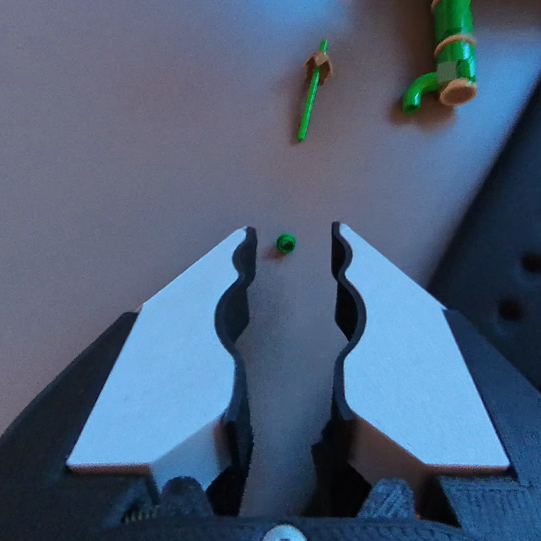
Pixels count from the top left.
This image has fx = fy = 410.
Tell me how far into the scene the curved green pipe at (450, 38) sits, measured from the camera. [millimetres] ~176 mm
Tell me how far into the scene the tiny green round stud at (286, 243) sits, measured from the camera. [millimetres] ~168 mm
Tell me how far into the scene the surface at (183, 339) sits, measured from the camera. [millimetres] ~89 mm
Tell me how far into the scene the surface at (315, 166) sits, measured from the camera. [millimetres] ~179 mm
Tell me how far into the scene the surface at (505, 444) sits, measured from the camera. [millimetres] ~64 mm
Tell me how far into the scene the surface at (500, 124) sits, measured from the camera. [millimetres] ~185 mm
